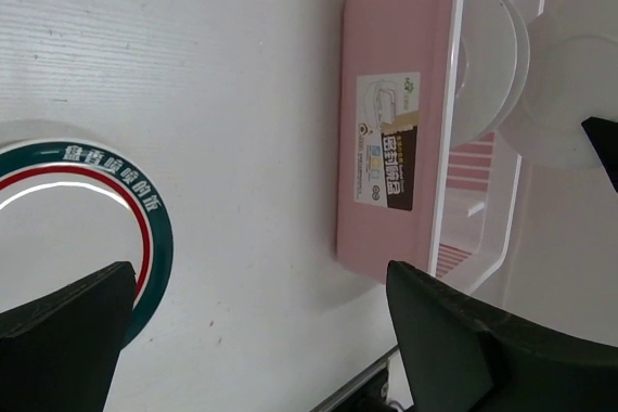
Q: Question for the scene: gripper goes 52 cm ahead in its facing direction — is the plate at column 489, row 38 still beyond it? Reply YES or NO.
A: NO
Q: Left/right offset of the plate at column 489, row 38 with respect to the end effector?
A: right by 21.9 cm
